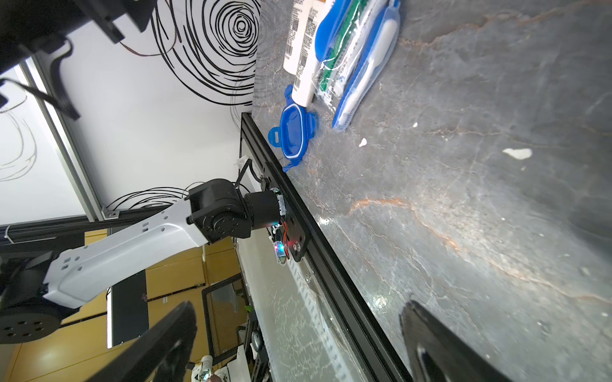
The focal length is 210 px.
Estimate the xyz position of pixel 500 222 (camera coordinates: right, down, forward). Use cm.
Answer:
(12.0, 1.8, 12.7)

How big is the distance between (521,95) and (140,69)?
1.964ft

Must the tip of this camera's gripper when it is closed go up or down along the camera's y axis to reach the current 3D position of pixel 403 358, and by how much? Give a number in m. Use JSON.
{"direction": "down", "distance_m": 0.097}

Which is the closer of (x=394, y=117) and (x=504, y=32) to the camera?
(x=504, y=32)

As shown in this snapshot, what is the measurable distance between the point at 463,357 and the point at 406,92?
0.17 meters

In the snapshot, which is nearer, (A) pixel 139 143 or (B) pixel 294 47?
(B) pixel 294 47

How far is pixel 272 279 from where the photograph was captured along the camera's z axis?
1.681ft

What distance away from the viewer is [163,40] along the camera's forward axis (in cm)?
44.0

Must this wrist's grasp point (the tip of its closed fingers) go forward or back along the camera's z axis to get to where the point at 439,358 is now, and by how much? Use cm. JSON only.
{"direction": "back", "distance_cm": 2.4}

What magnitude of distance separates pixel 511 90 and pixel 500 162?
37 mm

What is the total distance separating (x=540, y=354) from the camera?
4.65 inches

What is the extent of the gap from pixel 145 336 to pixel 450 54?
8.37 inches

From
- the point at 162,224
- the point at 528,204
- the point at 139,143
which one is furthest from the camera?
the point at 139,143

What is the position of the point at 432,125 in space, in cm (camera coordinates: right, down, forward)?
(9.7, -4.4, 15.6)

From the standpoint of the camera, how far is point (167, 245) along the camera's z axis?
0.32 m

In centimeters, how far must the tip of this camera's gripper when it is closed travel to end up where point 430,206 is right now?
12.7

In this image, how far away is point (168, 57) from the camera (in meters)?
0.46

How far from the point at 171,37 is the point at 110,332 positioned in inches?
29.11

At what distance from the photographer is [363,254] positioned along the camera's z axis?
234 millimetres

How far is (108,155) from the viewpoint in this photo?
517mm

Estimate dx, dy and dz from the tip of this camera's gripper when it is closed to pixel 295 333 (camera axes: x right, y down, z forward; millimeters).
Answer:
(-9, 209, 320)

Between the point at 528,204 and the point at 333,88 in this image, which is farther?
the point at 333,88

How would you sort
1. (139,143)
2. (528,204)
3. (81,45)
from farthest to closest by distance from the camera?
(139,143) > (81,45) > (528,204)

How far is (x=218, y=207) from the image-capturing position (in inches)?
12.39

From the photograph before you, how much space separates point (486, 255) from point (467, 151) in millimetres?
62

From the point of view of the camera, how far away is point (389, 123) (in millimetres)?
188

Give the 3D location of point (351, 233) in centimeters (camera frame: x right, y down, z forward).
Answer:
(6.0, 4.7, 24.6)
